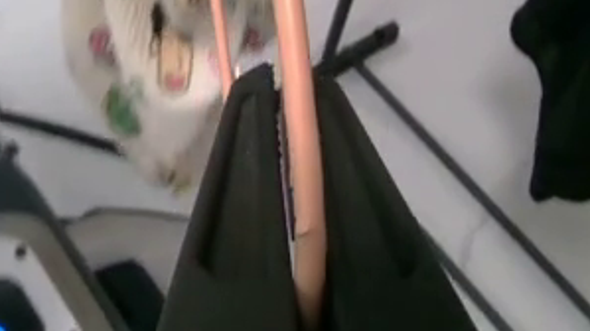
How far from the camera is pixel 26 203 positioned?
387 mm

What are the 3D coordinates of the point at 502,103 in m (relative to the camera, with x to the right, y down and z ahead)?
(0.420, -0.131, 1.342)

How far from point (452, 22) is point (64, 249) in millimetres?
1197

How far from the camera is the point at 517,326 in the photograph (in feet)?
3.82

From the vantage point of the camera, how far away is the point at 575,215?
1264 millimetres

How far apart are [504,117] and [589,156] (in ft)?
1.91

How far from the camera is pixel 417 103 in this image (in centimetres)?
131.7

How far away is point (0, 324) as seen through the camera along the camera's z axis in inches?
14.31

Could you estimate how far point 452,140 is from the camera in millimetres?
1294

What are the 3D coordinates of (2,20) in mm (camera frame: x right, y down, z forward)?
(-614, -304, 1259)

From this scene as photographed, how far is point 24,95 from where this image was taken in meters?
1.20

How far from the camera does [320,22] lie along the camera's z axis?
4.461ft

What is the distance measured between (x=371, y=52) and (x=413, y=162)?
0.25 metres

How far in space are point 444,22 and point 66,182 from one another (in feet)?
2.84

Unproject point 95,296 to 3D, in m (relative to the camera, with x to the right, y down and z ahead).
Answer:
(-0.118, 0.077, 0.373)

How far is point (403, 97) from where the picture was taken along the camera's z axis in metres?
1.32

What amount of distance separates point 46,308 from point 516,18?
2.621ft
